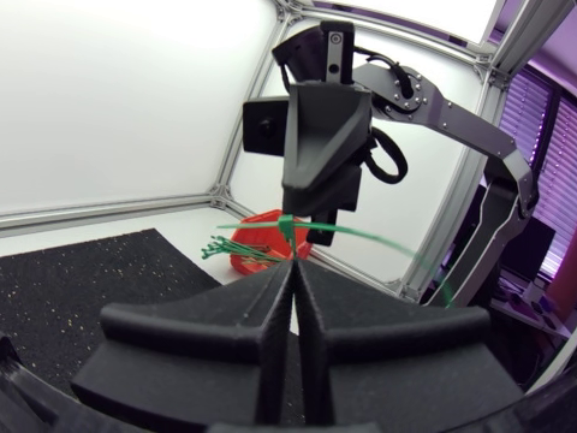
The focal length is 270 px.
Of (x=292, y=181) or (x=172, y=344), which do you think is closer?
(x=172, y=344)

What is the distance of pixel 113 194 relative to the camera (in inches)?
24.18

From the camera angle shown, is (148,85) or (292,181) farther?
(148,85)

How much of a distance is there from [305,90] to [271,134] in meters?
0.06

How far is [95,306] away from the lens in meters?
0.34

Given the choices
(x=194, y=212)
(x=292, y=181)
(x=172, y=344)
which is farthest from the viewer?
(x=194, y=212)

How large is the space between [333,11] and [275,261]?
80.7cm

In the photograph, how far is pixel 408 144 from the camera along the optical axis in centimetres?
71.4

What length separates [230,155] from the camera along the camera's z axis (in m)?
0.94

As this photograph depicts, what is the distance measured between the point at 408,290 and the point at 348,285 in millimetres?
759

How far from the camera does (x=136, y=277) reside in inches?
17.71

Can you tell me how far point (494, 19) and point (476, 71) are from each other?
0.705 feet

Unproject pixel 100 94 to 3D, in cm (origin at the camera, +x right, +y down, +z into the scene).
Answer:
(-41.8, -25.8, 45.1)

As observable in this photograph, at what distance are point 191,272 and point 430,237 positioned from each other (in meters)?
0.62

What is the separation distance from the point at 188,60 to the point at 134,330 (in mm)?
754

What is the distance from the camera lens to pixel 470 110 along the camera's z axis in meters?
0.61

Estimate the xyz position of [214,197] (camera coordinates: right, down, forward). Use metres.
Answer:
(-0.262, -0.064, 0.942)

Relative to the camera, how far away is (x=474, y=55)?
54.7 centimetres

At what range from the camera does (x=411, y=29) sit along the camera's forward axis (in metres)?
0.61

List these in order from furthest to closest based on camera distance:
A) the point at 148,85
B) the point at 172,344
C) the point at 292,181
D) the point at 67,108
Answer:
the point at 148,85
the point at 67,108
the point at 292,181
the point at 172,344

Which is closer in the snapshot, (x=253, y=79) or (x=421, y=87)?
(x=421, y=87)

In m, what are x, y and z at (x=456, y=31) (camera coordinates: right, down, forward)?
(0.454, -0.489, 0.505)

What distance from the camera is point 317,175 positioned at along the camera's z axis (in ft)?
0.39
